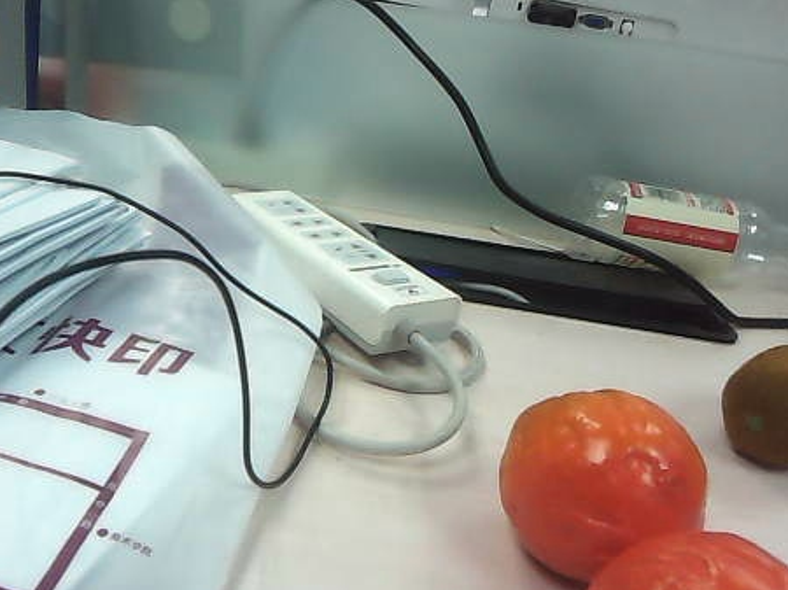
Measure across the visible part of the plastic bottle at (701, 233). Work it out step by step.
Physical size ≈ 6.0 cm
Edges: (694, 273), (708, 194)
Size in the image = √((708 - 694)² + (273 - 194)²) = 80 px
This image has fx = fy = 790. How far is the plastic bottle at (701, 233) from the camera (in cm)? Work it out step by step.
Distance from the camera = focal length × physical size / size in the image = 790 × 6.0 / 80 = 59.2 cm
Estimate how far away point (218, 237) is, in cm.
45.5
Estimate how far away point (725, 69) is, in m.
0.591
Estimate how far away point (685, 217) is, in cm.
58.7
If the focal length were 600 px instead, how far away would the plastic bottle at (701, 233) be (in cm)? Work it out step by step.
Distance from the camera = focal length × physical size / size in the image = 600 × 6.0 / 80 = 45.0 cm
